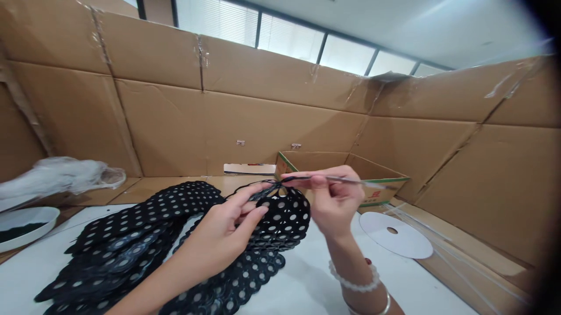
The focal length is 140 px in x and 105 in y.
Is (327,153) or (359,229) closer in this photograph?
(359,229)

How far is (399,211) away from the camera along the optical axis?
541mm

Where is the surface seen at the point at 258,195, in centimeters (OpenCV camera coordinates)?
(-2.0, 6.8, 17.6)

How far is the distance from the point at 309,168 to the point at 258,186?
0.574 metres

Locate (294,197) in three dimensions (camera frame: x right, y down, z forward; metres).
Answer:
(0.029, 0.081, 0.200)

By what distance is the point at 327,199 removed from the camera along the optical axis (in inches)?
6.23

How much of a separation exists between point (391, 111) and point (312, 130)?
1.034 ft

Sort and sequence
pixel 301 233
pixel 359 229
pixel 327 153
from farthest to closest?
pixel 327 153
pixel 359 229
pixel 301 233

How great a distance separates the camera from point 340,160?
74.1 cm

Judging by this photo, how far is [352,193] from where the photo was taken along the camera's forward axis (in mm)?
150

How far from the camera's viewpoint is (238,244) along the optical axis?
0.137m

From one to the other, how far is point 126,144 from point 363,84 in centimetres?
91.6

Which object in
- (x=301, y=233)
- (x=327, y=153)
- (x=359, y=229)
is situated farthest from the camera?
(x=327, y=153)

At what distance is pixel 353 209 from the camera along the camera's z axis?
0.504ft

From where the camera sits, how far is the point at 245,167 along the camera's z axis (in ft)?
2.480

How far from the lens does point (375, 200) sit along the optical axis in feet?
1.743

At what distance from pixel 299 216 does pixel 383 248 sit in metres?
0.379

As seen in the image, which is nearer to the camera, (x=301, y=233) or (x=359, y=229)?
(x=301, y=233)

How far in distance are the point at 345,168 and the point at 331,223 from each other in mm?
81

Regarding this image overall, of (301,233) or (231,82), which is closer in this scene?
(301,233)

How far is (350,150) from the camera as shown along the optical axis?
2.400ft

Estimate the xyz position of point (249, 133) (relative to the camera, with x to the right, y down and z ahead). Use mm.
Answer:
(-99, -114, 565)

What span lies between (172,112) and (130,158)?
0.274m
